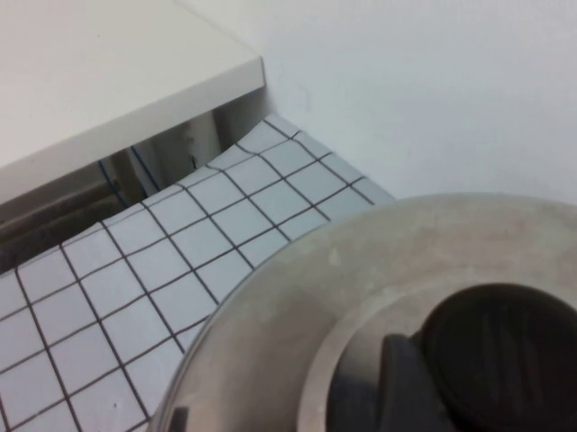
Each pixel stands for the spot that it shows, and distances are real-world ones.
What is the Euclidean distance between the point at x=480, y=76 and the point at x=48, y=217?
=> 1546mm.
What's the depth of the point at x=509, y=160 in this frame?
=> 361mm.
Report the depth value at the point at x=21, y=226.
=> 1626mm.
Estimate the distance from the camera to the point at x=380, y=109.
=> 450mm.
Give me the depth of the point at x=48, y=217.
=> 1647mm.
